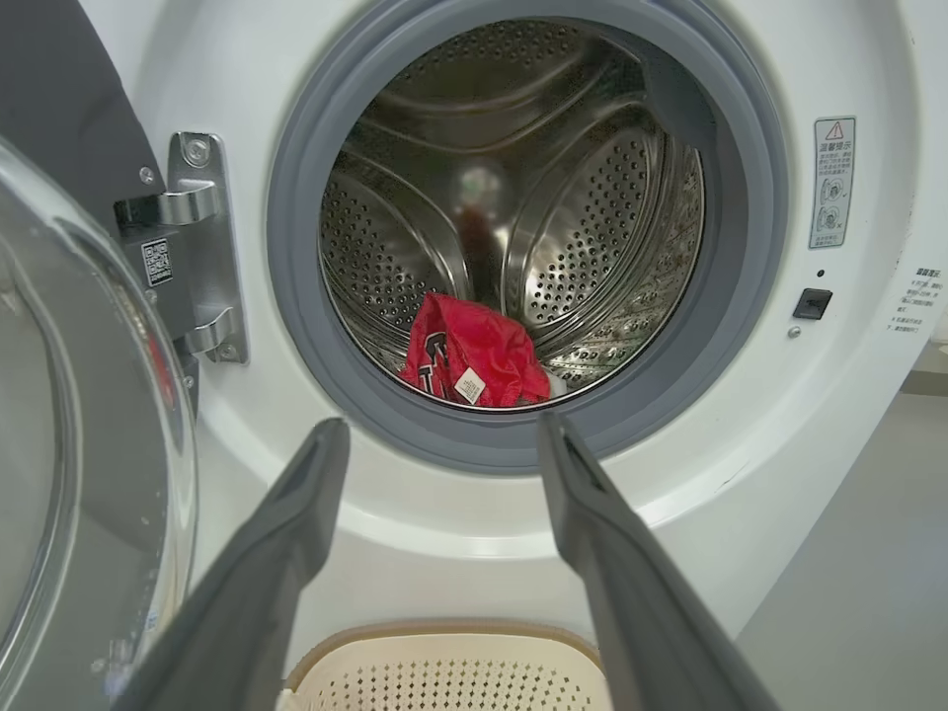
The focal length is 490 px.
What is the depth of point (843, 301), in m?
0.326
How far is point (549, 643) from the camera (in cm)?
42.4
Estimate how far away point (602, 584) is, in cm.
6.7
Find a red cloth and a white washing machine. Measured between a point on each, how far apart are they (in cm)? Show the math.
Red cloth: pixel (463, 337), depth: about 46.2 cm
White washing machine: pixel (508, 126), depth: about 53.7 cm
Offset across the image: about 24.1 cm
Depth offset = 53.7 - 46.2 = 7.5 cm
Straight-line distance = sqrt(offset across the image^2 + depth offset^2) = sqrt(24.1^2 + 7.5^2) = 25.2 cm
